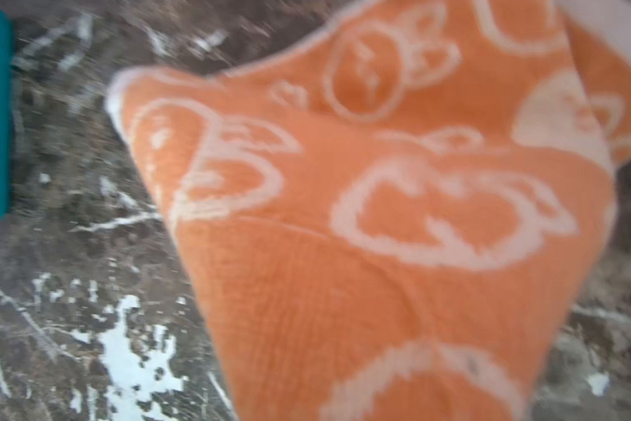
From the middle of the image, which direction, right or left, should a sideways sweep go so that it meets the orange towel at pixel (502, 92) on its way to the border? Answer: right
Which vertical line of a 3x3 composition grid lies farther from the orange towel at pixel (502, 92): left or right? Answer: left
